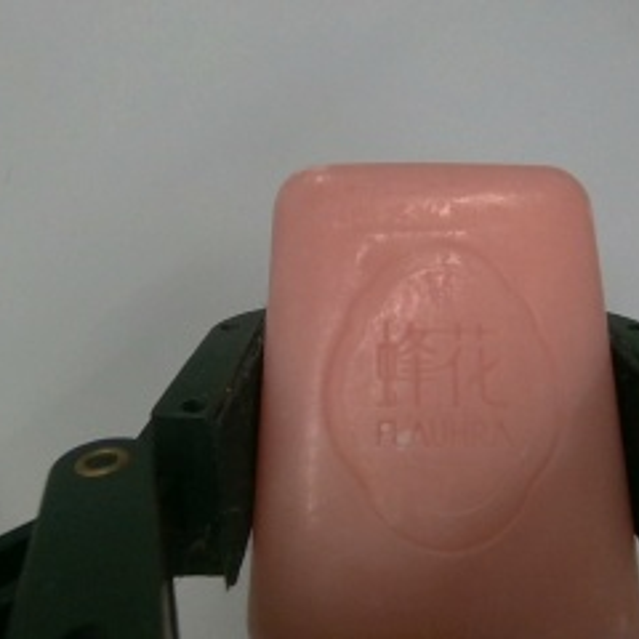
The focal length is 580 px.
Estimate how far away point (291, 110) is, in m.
0.203
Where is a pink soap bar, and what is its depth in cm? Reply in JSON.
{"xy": [445, 515], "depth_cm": 7.1}
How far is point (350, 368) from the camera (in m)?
0.075
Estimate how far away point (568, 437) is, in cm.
7.4
